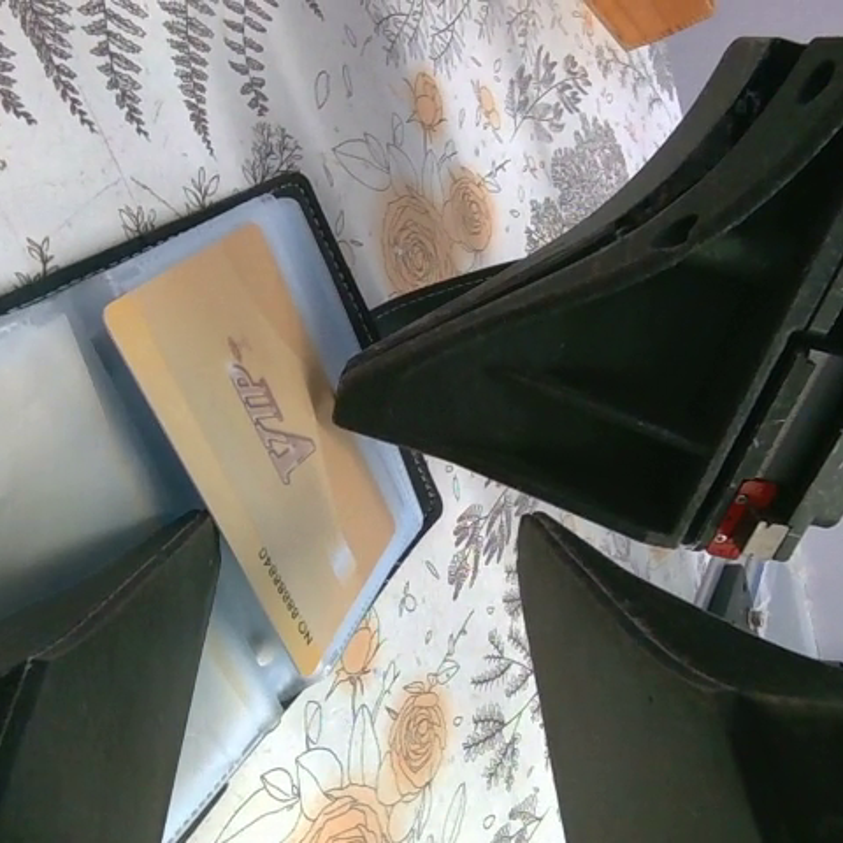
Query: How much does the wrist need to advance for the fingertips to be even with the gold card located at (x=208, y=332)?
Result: Close to 30 millimeters.
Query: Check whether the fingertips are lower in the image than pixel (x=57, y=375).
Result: Yes.
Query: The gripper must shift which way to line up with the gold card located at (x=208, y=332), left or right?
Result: Left, as far as I can tell.
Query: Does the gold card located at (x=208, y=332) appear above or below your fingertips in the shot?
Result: In the shot, the gold card located at (x=208, y=332) is above the fingertips.
